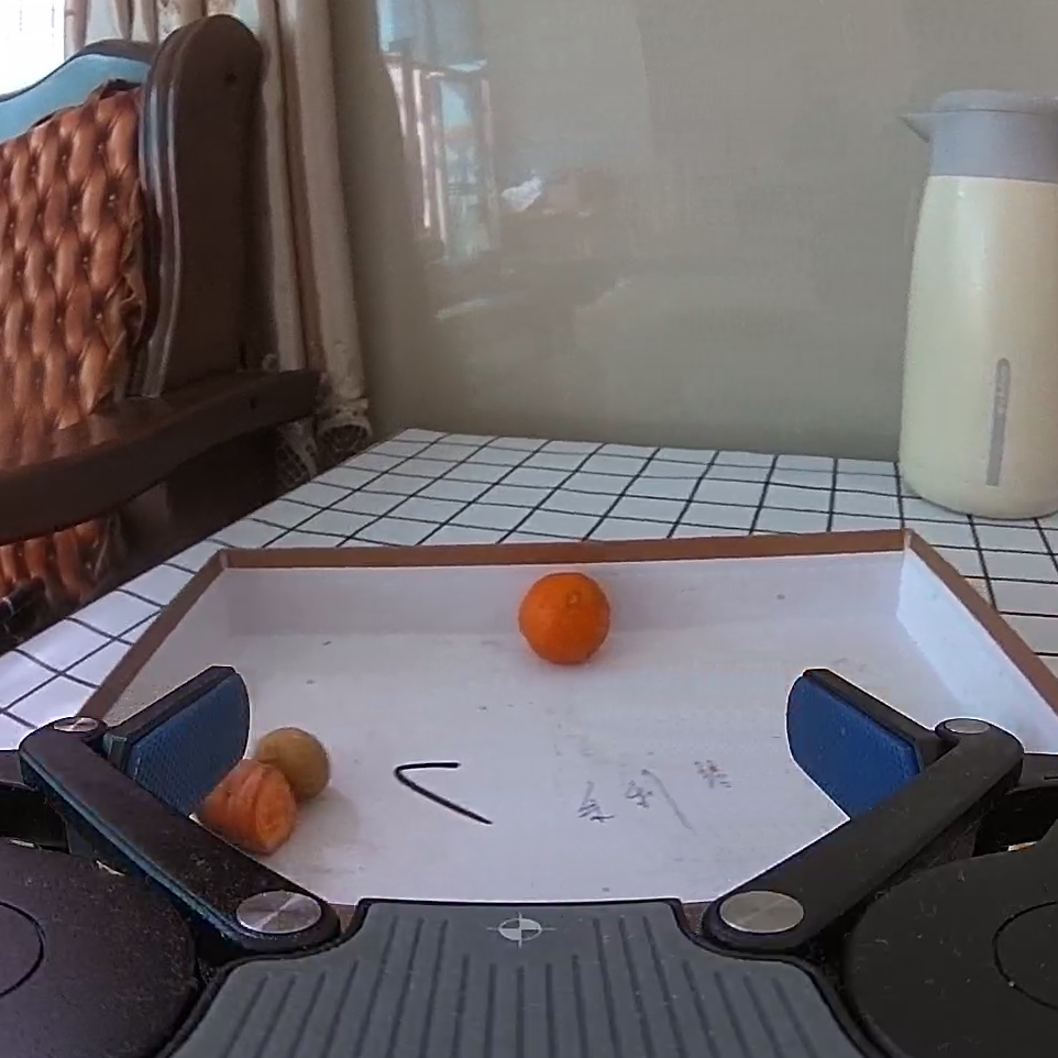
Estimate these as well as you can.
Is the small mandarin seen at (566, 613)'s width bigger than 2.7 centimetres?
yes
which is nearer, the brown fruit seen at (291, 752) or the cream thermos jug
brown fruit
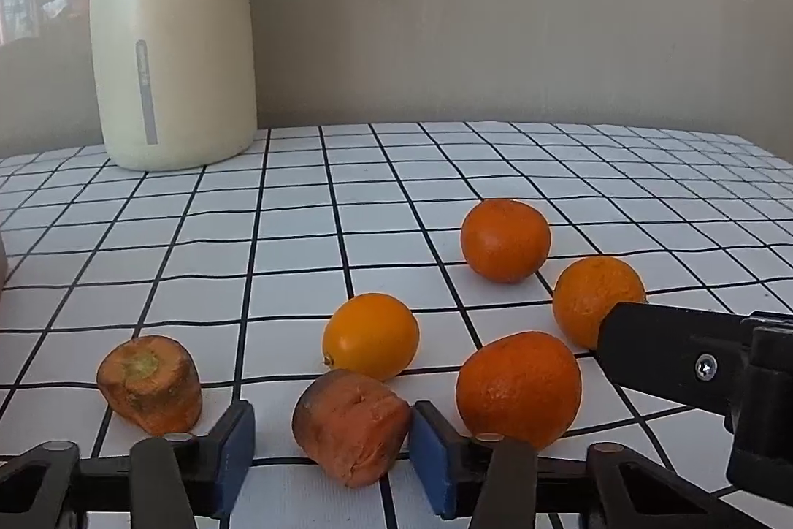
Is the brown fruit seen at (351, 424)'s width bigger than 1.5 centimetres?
yes
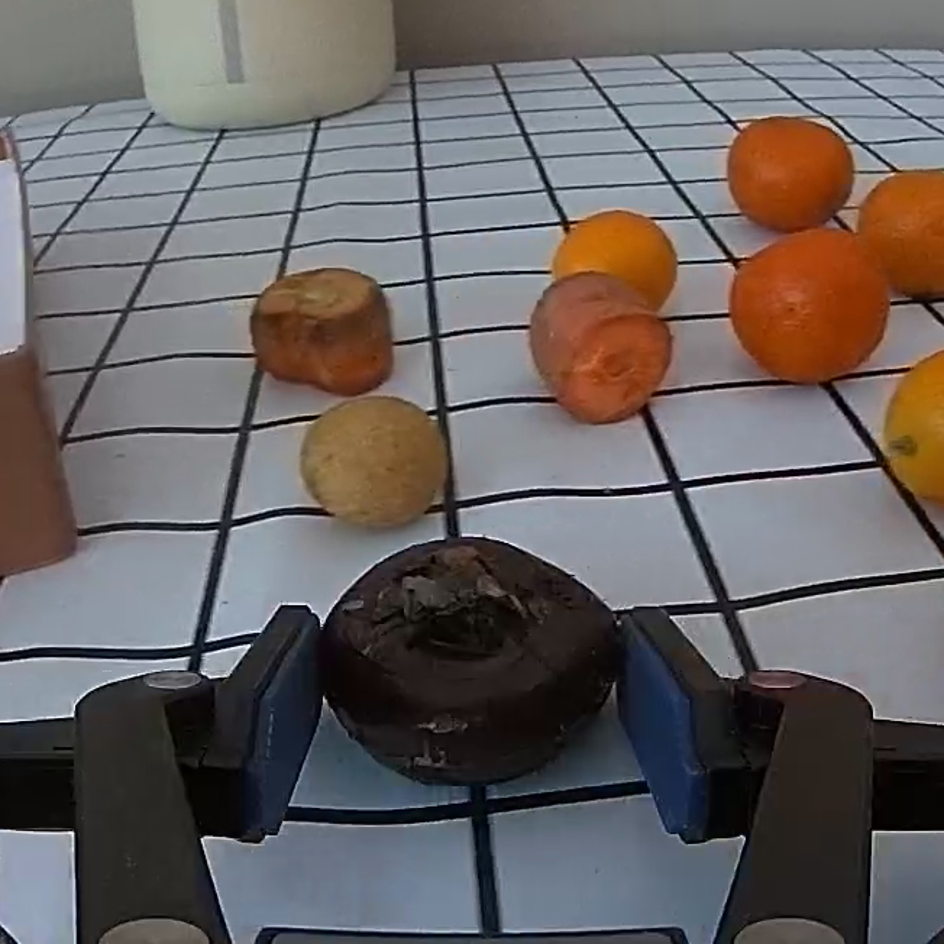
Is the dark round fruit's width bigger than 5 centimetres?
no
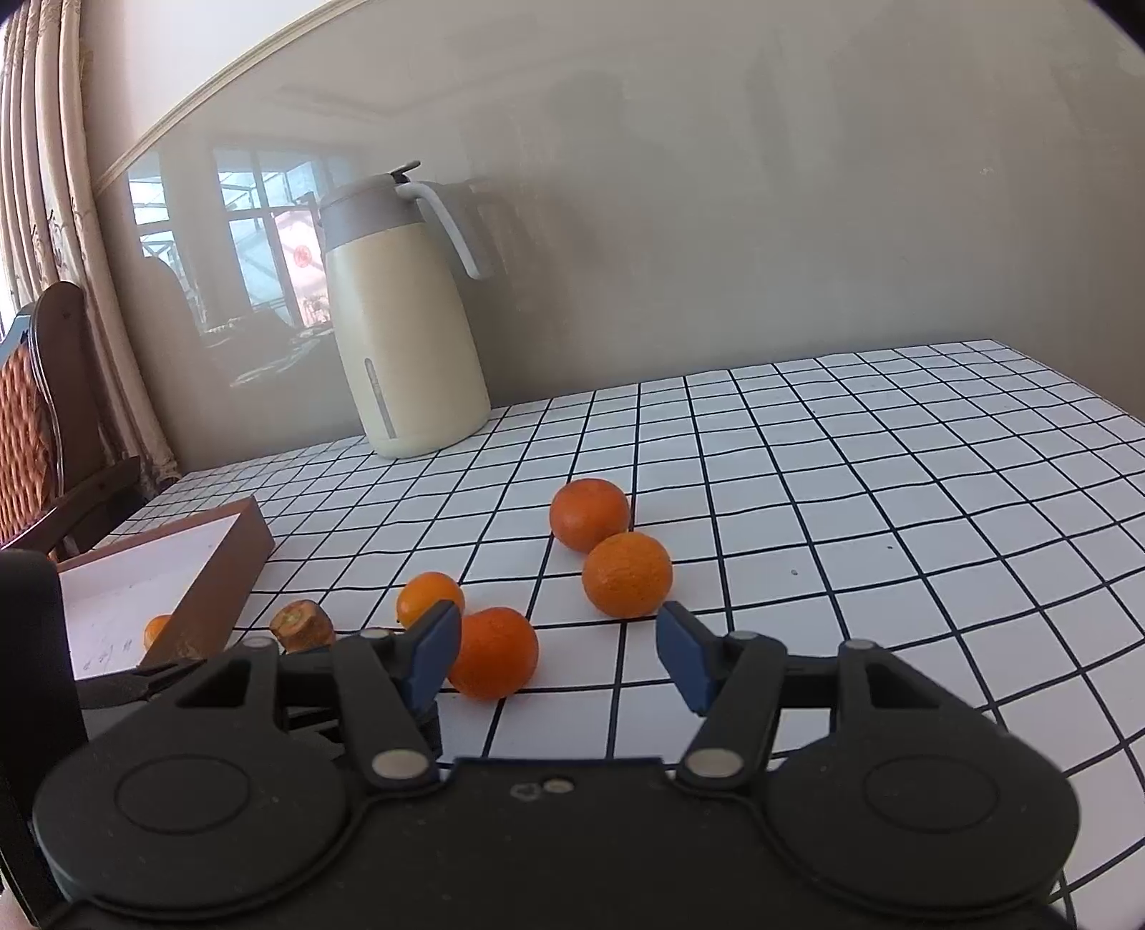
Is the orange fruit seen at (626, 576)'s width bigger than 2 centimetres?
yes
